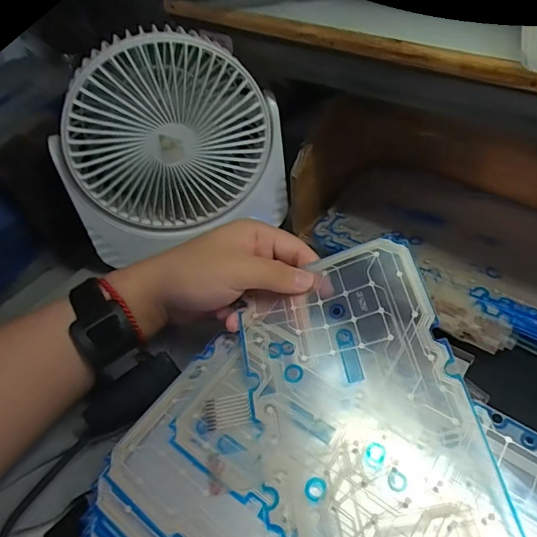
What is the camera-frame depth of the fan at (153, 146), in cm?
39.2
